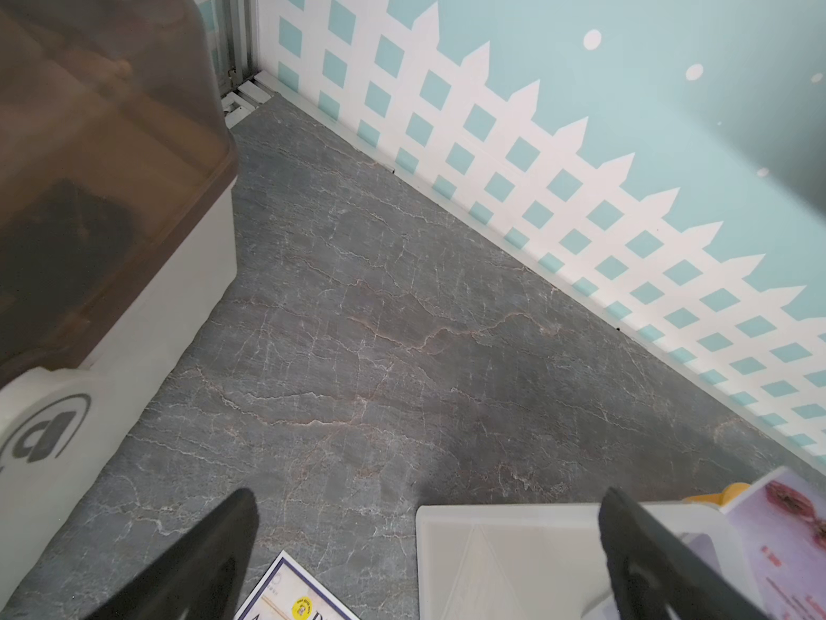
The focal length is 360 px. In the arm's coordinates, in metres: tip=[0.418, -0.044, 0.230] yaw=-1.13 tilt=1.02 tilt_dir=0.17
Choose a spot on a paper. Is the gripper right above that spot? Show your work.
Paper: pixel (288, 607)
Going straight down, the gripper lands at: (314, 512)
Error right in the image ≈ -0.010 m
Error up in the image ≈ -0.054 m
Image right, in the arm's axes = (cos(yaw), sin(yaw)) = (cos(-1.13), sin(-1.13)) = (0.427, -0.904)
Image up, in the arm's axes = (-sin(yaw), cos(yaw)) = (0.904, 0.427)
Move = error right × image right + error up × image up = -0.010 × (0.427, -0.904) + (-0.054) × (0.904, 0.427) = (-0.053, -0.014) m
Target = tip + move = (0.418, -0.044) + (-0.053, -0.014) = (0.365, -0.058) m
Length of the move = √((-0.053)² + (-0.014)²) = 0.055 m
Lined up (within 0.02 m)? 0.055 ≥ 0.02, so no
